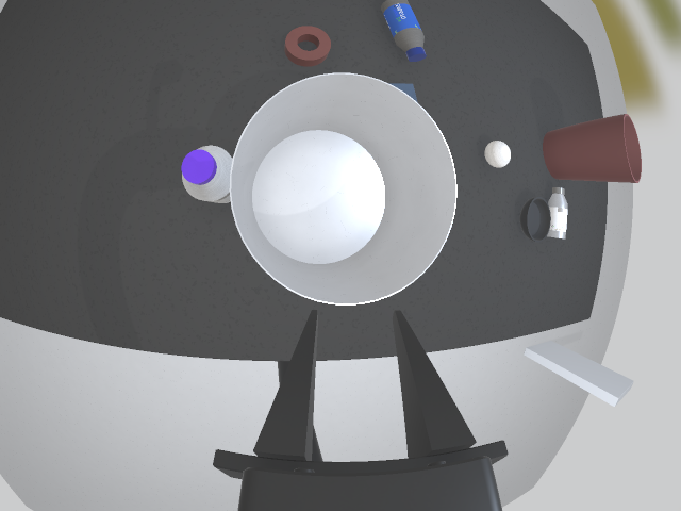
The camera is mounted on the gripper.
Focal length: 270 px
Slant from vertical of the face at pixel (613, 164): 2°
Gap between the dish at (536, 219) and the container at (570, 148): 91 mm
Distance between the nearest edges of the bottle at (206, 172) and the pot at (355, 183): 8 mm
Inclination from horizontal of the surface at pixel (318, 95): 90°
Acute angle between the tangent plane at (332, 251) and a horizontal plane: 0°
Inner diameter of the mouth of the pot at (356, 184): 192 mm
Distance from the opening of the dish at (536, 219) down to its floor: 23 mm
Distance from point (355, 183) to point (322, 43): 216 mm
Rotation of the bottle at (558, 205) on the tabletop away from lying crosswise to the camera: 86°
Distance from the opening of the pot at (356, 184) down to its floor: 157 mm
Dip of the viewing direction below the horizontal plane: 73°
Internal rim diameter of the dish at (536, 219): 83 mm
